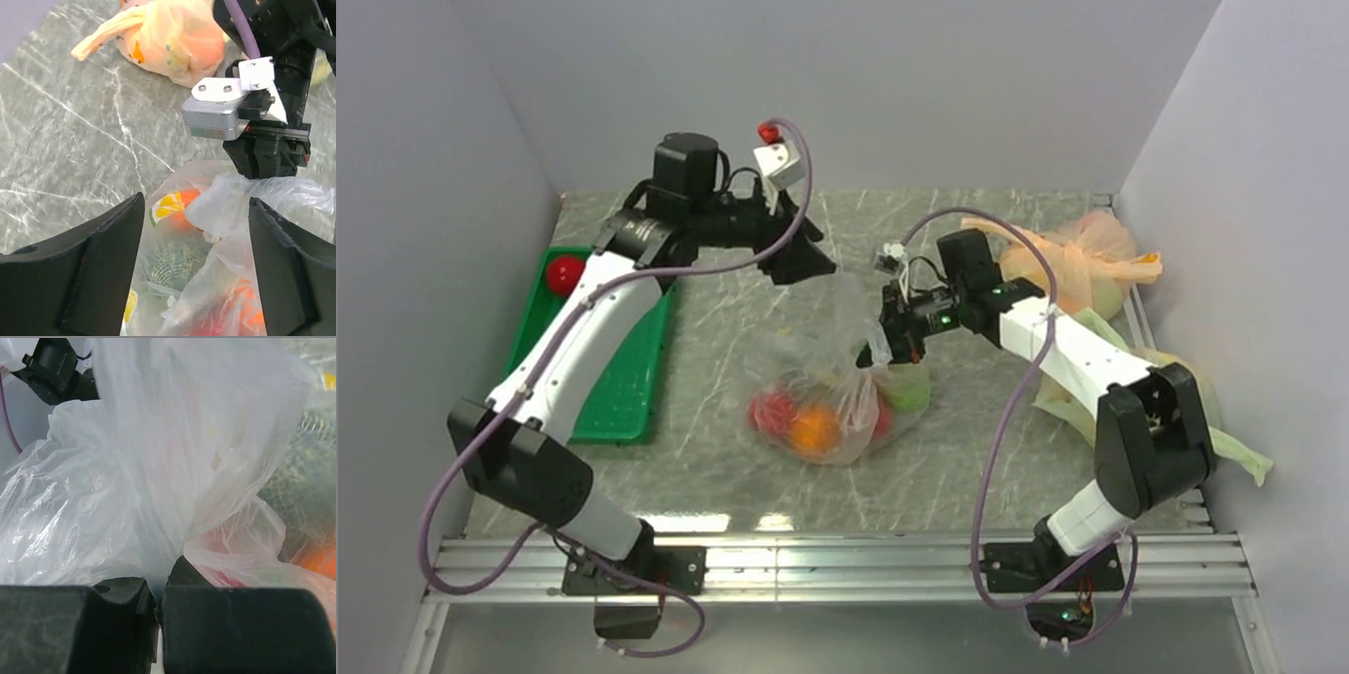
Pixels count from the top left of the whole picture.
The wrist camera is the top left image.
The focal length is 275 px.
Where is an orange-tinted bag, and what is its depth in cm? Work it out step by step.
Position in the image: (173, 42)
Edge pixels: (106, 20), (225, 50)
Size in pixels = sqrt((225 - 106)^2 + (50 - 20)^2) = 123 px
Physical size ≈ 22.4 cm
Distance from the camera = focal length * physical size / size in pixels = 275 * 22.4 / 123 = 50.1 cm
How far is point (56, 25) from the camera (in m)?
0.577
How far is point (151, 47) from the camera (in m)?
0.484
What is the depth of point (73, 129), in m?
0.495
